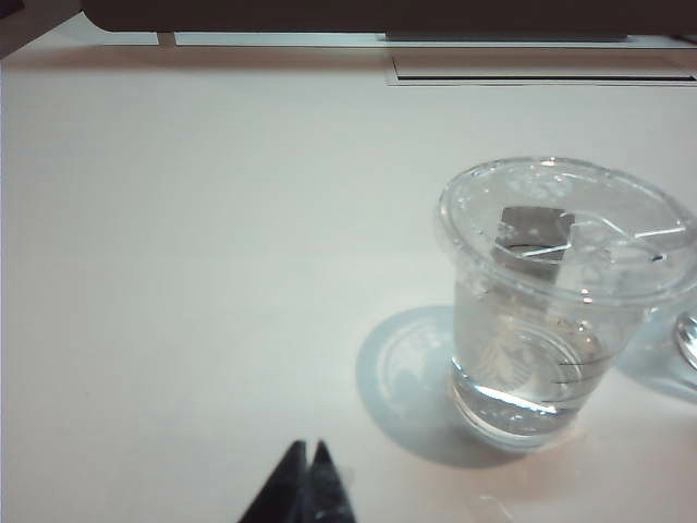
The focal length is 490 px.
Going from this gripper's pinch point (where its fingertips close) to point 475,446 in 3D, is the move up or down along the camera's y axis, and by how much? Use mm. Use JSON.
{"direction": "down", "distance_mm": 48}

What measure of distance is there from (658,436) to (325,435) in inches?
6.24

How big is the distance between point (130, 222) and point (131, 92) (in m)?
0.292

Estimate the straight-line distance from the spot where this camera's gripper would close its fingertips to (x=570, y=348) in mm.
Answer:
123

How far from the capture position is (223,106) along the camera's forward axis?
0.560 meters

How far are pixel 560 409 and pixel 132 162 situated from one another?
40.7 cm

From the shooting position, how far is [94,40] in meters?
0.755

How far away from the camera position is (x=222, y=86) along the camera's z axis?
1.994 ft

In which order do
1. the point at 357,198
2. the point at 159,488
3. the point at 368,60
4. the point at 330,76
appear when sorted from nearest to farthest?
the point at 159,488
the point at 357,198
the point at 330,76
the point at 368,60

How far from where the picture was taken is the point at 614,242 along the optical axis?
0.624ft

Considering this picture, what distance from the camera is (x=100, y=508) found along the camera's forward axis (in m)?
0.210

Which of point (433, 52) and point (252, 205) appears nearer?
point (252, 205)

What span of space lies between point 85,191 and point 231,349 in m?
0.231

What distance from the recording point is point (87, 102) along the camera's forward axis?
565mm

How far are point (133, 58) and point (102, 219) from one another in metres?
0.416

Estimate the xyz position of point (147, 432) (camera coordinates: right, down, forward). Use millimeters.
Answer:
(-101, 81, 238)

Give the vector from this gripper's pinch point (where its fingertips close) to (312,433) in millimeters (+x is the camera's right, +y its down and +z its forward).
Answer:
(-13, 44, 143)

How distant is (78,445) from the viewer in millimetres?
233

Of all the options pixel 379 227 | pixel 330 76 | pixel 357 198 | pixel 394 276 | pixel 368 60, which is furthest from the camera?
pixel 368 60

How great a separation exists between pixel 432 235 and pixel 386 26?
0.471 meters

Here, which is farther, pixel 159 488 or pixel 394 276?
pixel 394 276

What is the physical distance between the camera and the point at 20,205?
1.294 ft

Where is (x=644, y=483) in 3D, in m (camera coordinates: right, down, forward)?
(0.126, 0.097, 0.219)

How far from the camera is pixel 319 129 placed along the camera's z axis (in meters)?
0.516

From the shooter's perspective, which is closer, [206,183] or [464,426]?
[464,426]

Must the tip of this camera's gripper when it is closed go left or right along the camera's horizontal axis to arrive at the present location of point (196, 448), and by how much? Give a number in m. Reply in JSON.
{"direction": "left", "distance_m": 0.066}

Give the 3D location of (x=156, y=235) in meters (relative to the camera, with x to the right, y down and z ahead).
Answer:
(-0.148, -0.020, 0.364)
